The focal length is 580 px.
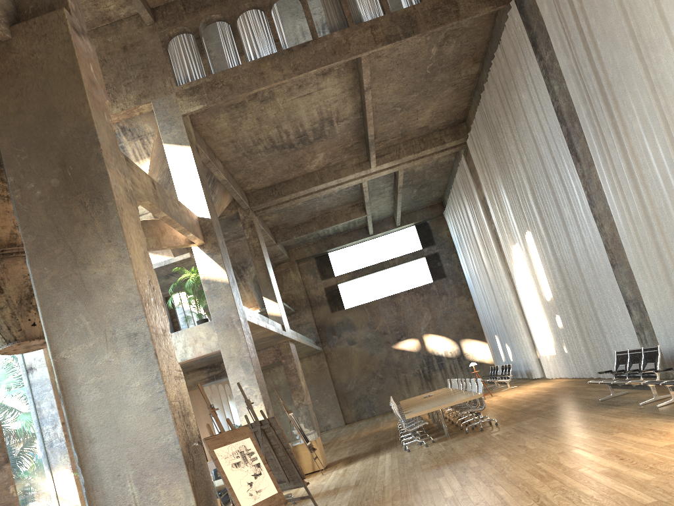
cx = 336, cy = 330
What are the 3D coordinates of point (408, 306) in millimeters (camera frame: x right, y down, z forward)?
(3625, -1247, 29360)

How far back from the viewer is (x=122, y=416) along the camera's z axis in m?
5.91

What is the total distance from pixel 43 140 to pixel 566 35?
930 cm

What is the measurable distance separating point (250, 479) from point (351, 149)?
620 inches

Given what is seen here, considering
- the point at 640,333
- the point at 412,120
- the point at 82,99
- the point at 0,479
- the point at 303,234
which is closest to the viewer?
the point at 0,479

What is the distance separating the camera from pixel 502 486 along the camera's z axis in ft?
22.0

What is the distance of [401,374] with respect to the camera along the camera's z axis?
29.1 meters

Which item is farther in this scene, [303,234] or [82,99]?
[303,234]

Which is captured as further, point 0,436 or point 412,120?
point 412,120

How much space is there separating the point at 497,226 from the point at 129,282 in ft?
52.4

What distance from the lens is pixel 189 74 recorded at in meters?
13.8

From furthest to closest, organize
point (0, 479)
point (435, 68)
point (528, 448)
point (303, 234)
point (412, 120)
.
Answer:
point (303, 234) → point (412, 120) → point (435, 68) → point (528, 448) → point (0, 479)

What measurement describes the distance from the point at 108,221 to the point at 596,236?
9.98 meters

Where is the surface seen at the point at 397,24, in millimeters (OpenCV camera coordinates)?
(1368, -6957, 13139)

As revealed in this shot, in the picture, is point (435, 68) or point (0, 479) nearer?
point (0, 479)

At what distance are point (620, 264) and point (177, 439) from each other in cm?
982

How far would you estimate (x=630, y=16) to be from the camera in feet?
28.1

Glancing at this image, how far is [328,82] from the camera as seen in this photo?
1506 cm

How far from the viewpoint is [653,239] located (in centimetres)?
987

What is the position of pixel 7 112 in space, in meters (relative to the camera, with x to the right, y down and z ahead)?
(-3.59, -2.39, 6.31)

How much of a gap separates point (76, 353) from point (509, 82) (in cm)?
1265

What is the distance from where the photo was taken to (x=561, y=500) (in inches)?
216

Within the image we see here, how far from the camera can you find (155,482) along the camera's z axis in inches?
229
